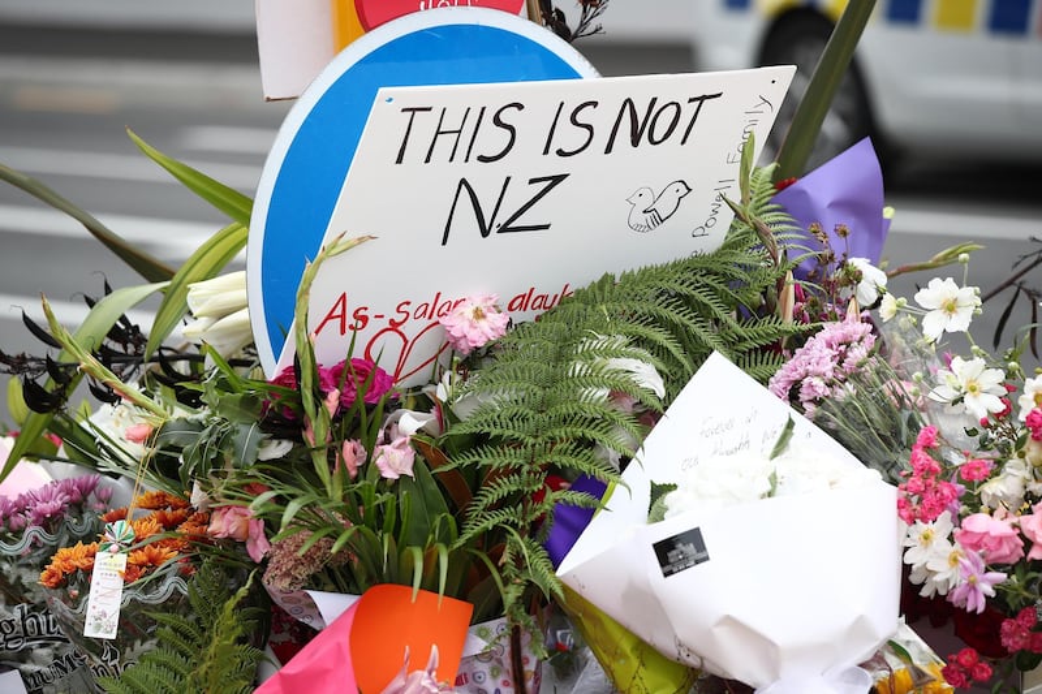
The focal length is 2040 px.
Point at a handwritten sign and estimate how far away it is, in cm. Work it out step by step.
Position in the image: (528, 199)
Endpoints: (281, 360), (786, 90)
Size in the image = sqrt((786 - 281)**2 + (360 - 90)**2) = 573 px
Actual size ~ 64.9 cm
Distance = focal length * actual size / size in the image = 2040 * 64.9 / 573 = 231.1 cm
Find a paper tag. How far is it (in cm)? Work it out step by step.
Position in the image: (104, 595)
Endpoints: (98, 637), (112, 552)
Size in the image = sqrt((112 - 98)**2 + (637 - 552)**2) = 86 px
Actual size ~ 9.6 cm
Distance = focal length * actual size / size in the image = 2040 * 9.6 / 86 = 227.7 cm
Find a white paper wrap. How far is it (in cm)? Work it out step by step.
Position in the image: (745, 552)
Endpoints: (625, 471), (881, 643)
Size in the image = sqrt((881 - 625)**2 + (643 - 471)**2) = 308 px
Actual size ~ 31.3 cm
Distance = focal length * actual size / size in the image = 2040 * 31.3 / 308 = 207.3 cm
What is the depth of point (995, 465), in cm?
220.3
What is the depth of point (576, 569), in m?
2.127
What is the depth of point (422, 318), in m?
2.338
